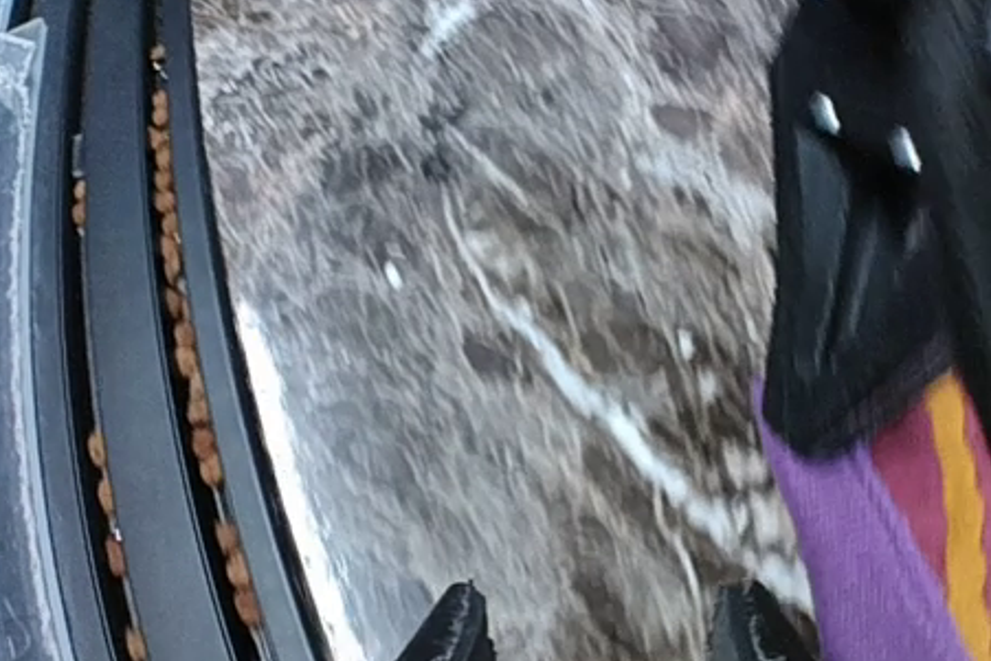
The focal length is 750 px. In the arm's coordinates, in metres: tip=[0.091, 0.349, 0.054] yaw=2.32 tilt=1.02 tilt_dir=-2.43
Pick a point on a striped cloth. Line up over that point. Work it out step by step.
Striped cloth: pixel (945, 620)
Going straight down, the gripper lands at: (590, 634)
Offset right in the image ~ 0.072 m
Offset up in the image ~ -0.004 m
Image right, in the arm's axes = (cos(yaw), sin(yaw)) = (cos(2.32), sin(2.32)) = (-0.681, 0.732)
Image up, in the arm's axes = (-sin(yaw), cos(yaw)) = (-0.732, -0.681)
Move = offset right * image right + offset up * image up = 0.072 * (-0.681, 0.732) + (-0.004) * (-0.732, -0.681) = (-0.046, 0.055) m
Goal = tip + move = (0.091, 0.349) + (-0.046, 0.055) = (0.045, 0.404) m
Distance to move = sqrt((-0.046)**2 + 0.055**2) = 0.072 m
Lined up before the move (within 0.02 m)? 0.072 >= 0.02, so no
